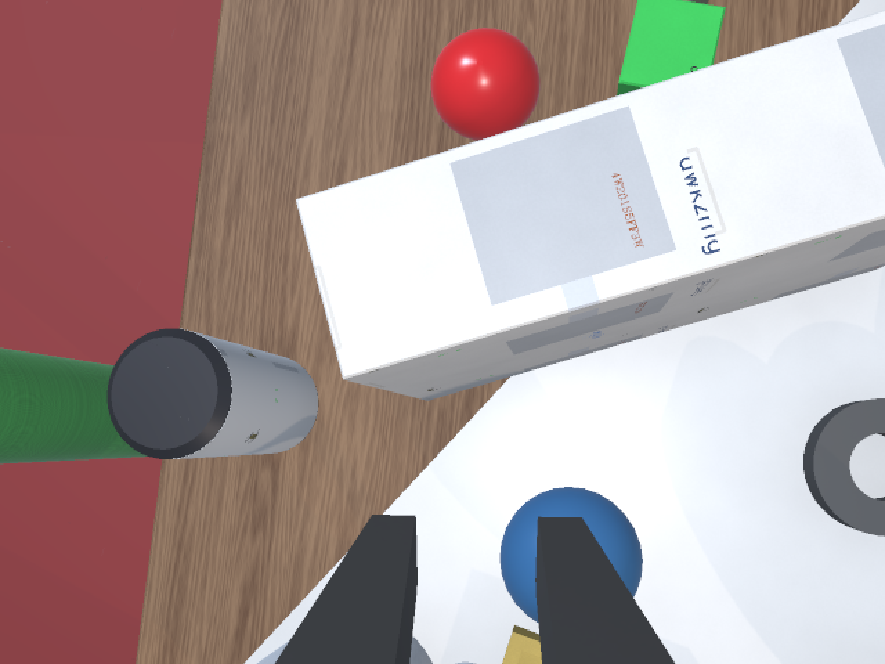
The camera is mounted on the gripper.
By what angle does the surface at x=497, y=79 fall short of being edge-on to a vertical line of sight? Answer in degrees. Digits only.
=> 66
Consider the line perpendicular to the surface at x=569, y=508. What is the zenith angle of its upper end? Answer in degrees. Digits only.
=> 50
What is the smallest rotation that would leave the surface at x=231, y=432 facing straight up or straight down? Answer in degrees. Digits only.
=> 90
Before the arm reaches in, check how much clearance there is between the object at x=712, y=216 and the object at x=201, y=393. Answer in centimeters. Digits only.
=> 5.6
